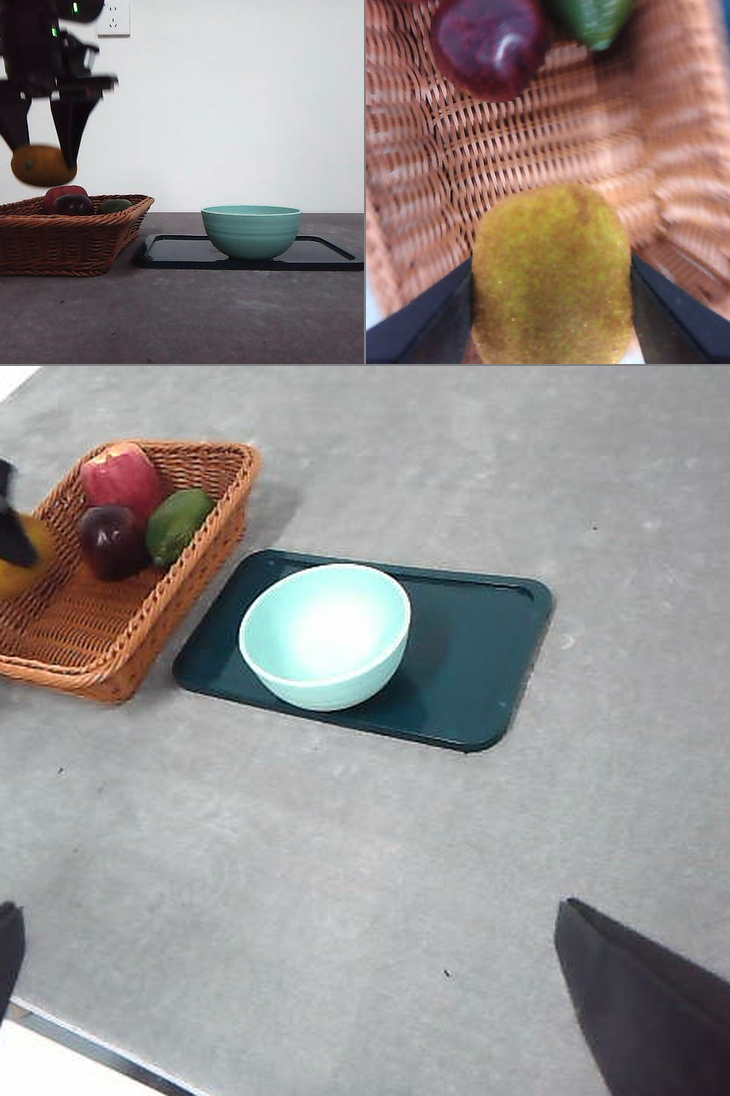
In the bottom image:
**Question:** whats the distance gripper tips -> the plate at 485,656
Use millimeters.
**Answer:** Roughly 434 mm.

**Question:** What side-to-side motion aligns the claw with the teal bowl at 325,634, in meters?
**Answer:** 0.03 m right.

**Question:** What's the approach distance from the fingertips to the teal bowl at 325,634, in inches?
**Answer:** Roughly 17 in.

